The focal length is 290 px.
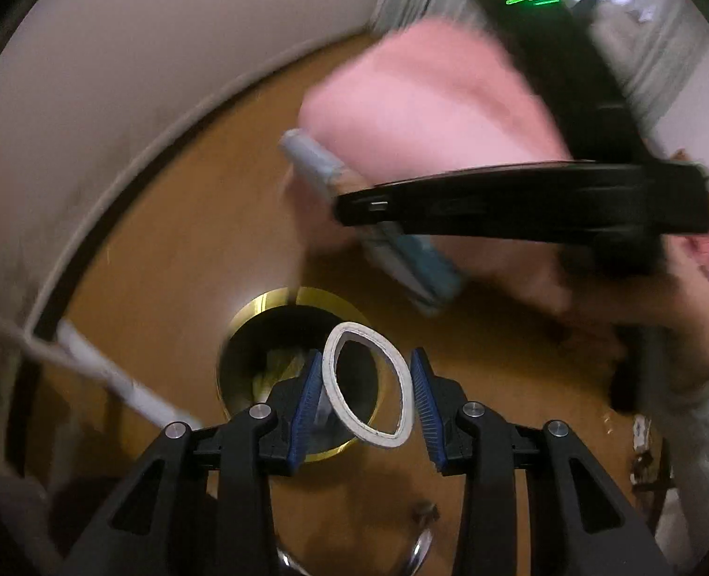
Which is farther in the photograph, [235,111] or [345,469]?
[235,111]

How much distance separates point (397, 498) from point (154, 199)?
956mm

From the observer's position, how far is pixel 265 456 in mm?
65

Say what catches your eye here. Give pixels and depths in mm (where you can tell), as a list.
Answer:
- white ring [386,440]
- blurred pink mass [433,98]: 453 mm
- folded paper [419,267]: 156 mm

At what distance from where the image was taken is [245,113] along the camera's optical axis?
90.1 centimetres

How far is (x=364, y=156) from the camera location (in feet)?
1.171

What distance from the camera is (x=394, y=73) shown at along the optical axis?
0.467 meters

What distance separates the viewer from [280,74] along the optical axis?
1.111 m

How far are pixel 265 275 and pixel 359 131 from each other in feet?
1.328

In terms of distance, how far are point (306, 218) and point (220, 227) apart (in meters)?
0.309

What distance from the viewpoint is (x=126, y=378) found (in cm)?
44.4

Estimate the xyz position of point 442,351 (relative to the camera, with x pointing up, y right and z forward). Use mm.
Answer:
(-135, 187, 581)

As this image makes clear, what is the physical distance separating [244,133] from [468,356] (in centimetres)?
97.3

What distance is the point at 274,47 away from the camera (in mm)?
947

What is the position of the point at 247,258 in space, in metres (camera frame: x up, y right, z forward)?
(0.070, -0.256, 0.650)

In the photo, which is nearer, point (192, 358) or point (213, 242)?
point (192, 358)

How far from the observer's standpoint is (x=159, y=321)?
0.531 m

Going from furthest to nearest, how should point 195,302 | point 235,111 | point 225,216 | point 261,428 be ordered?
point 235,111, point 225,216, point 195,302, point 261,428
